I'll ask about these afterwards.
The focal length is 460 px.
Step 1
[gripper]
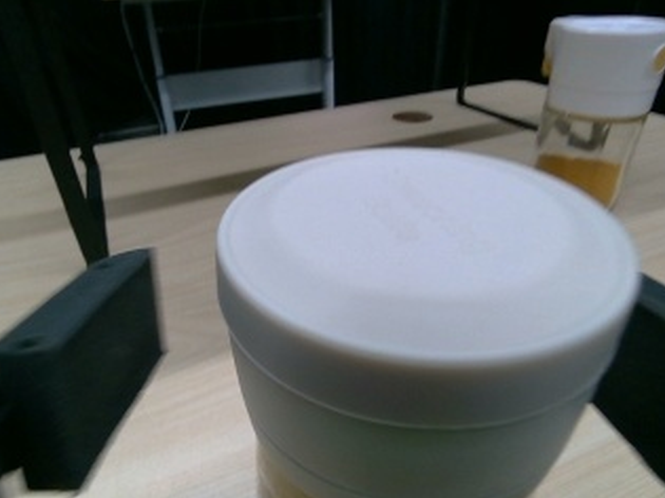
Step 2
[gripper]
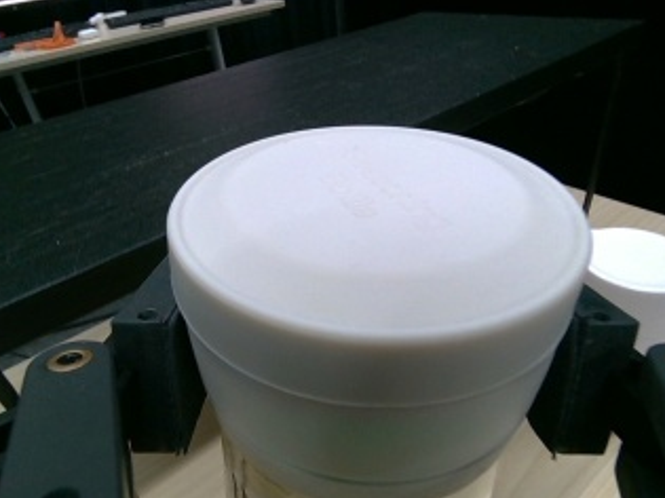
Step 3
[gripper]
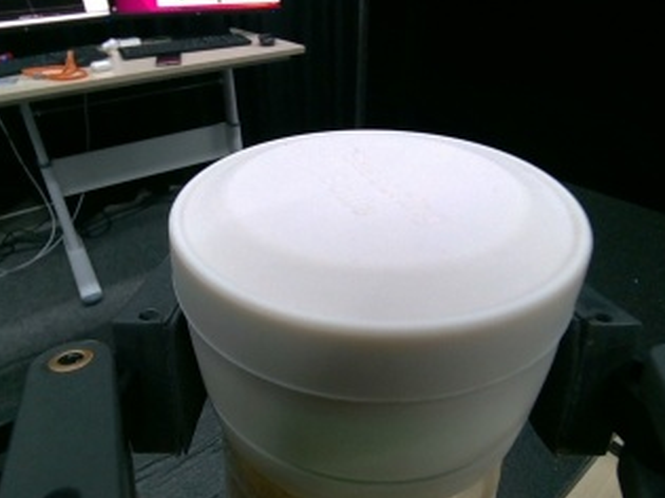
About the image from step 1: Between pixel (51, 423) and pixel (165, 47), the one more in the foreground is pixel (51, 423).
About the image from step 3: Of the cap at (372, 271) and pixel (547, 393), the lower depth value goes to the cap at (372, 271).
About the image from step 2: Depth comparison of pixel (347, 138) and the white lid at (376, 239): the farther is pixel (347, 138).
